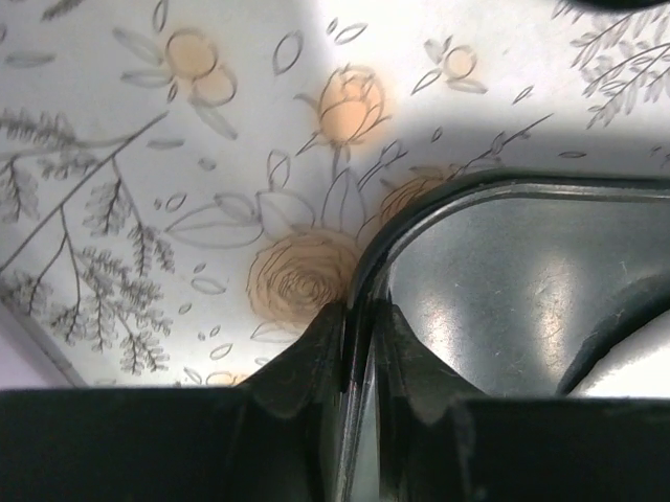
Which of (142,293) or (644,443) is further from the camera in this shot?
(142,293)

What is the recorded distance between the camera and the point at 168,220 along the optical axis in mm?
126

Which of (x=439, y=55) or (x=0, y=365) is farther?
(x=0, y=365)

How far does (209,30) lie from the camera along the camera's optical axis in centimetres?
10.1

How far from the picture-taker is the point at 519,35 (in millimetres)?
108

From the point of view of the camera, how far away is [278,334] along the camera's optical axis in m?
0.153

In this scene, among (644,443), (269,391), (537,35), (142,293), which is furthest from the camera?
(142,293)

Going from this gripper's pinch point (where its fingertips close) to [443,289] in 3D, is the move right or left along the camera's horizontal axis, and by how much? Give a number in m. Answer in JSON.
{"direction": "right", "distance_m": 0.027}

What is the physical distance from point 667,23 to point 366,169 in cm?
8.7

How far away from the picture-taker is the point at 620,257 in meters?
0.150

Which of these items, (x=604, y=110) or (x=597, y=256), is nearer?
(x=604, y=110)

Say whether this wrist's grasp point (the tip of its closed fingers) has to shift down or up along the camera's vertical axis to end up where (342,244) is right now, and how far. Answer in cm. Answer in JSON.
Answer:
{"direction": "up", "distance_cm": 2.2}

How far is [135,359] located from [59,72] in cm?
8.9

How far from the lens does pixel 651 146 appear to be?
0.424ft

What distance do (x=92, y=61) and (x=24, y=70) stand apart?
0.014 m

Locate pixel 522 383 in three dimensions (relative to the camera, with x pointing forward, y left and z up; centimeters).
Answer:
(18.2, -7.9, -5.6)

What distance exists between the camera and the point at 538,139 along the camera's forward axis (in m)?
0.124

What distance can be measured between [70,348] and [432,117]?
0.426ft

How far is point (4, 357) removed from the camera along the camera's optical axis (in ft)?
0.461

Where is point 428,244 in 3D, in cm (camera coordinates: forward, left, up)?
(13.9, -3.0, 0.2)

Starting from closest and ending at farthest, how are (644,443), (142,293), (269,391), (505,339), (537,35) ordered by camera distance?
(644,443)
(269,391)
(537,35)
(142,293)
(505,339)

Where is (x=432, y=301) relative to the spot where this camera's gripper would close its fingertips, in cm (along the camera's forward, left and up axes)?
(0.3, -2.4, 0.3)

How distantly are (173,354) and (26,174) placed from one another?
0.068 metres

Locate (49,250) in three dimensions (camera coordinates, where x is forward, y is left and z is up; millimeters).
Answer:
(127, 76, 0)

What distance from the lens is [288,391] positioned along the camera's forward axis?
0.074m

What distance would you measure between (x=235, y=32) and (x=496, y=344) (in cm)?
13.6

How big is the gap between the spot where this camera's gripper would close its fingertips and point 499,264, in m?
0.048
